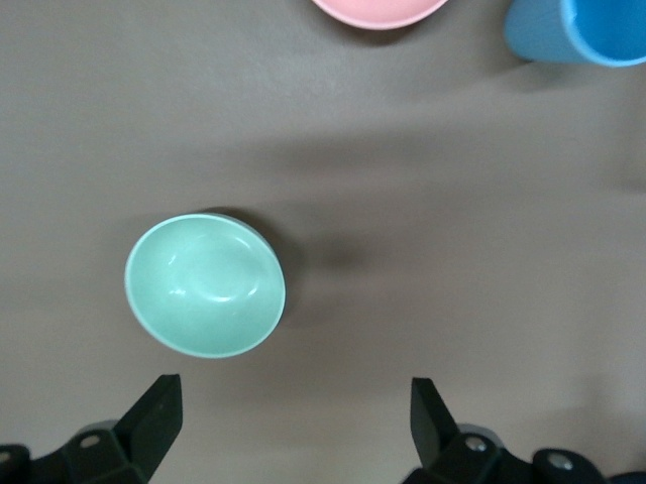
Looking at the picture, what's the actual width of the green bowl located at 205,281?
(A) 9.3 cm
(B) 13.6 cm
B

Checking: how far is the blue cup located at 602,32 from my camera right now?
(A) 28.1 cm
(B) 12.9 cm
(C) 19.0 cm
A

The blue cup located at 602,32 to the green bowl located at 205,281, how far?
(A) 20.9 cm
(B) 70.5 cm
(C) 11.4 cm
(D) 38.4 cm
D

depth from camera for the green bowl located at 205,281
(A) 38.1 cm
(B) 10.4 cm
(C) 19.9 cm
A

